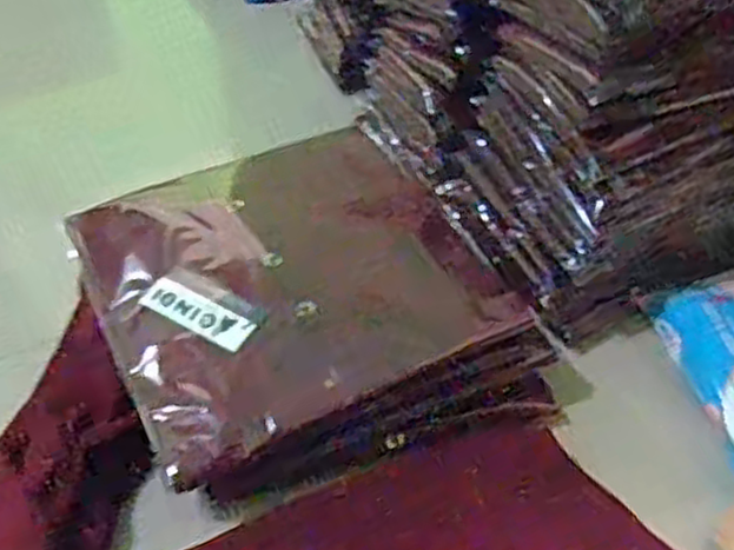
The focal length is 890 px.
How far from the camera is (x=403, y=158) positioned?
32.86 inches

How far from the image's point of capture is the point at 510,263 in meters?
0.716

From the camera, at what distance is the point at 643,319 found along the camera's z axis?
695mm

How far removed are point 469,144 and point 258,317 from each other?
254 mm

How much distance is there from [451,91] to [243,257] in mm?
251

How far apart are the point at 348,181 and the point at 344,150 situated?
0.170 feet

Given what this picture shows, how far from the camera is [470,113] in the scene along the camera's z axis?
747 mm

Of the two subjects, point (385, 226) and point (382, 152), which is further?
point (382, 152)

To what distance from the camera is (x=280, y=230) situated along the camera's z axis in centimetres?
67.2

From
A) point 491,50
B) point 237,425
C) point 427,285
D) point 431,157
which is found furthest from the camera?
point 431,157

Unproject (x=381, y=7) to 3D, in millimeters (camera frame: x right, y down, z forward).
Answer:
(14, -259, 860)

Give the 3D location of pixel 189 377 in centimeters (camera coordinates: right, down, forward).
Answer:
(-12.0, 6.9, 60.0)

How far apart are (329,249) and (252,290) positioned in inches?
2.72

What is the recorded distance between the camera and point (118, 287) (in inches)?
25.73

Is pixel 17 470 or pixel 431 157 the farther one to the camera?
pixel 431 157

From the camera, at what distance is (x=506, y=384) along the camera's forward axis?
61.8 centimetres

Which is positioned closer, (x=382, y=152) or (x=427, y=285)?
(x=427, y=285)

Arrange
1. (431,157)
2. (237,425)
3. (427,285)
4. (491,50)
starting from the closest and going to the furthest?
(237,425)
(427,285)
(491,50)
(431,157)

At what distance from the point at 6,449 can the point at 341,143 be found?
35.9 cm

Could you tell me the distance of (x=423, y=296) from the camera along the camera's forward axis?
632 millimetres

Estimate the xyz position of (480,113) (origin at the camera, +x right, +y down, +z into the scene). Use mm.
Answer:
(94, -134, 735)

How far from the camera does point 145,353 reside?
613mm

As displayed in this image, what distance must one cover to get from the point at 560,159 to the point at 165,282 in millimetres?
303
